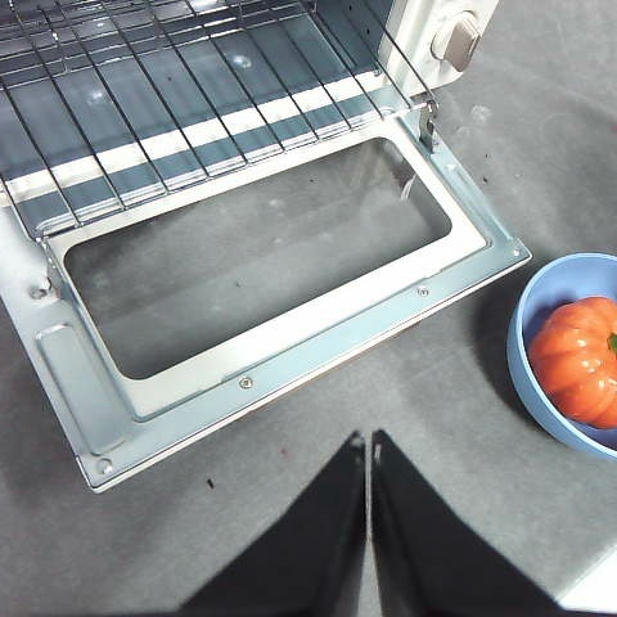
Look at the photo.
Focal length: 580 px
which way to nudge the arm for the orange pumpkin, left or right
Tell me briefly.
Pretty sure it's right.
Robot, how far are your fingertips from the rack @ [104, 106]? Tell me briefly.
Roughly 34.4 cm.
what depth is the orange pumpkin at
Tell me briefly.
I'd estimate 34.8 cm.
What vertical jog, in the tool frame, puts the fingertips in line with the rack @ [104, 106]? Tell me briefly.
You'd move 6.2 cm up.
